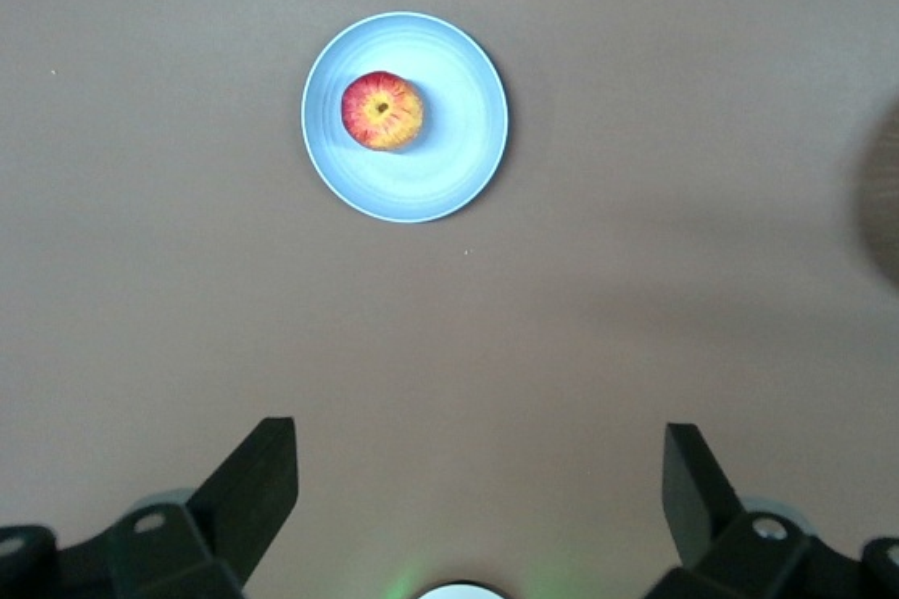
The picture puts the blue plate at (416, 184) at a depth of 63 cm.
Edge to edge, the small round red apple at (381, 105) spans 7 cm.
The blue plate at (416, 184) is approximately 20 cm in width.
